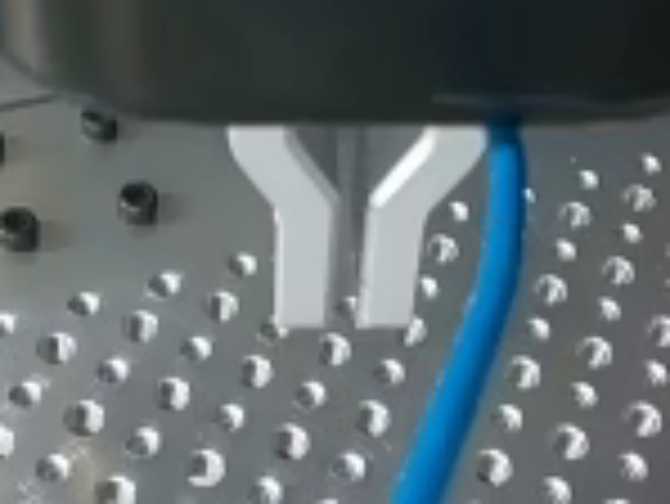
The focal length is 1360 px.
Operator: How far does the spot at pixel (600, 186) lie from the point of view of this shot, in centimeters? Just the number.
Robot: 36.6
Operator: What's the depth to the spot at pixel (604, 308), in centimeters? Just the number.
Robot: 34.1
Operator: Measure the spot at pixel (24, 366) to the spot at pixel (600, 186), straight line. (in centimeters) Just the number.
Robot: 16.0
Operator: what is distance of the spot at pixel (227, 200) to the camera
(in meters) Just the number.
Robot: 0.342
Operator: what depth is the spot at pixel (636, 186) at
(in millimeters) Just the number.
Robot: 369
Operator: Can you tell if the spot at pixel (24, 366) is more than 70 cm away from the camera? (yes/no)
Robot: No
